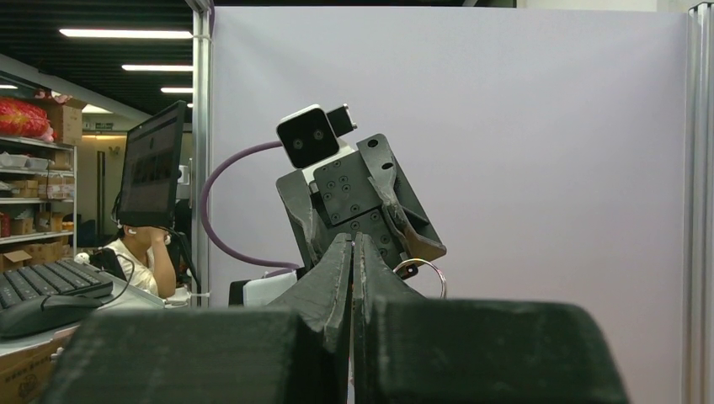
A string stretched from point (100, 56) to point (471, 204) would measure 4525 mm.
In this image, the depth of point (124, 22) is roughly 3247 mm.
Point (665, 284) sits 761 mm from the camera.
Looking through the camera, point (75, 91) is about 4469 mm away.
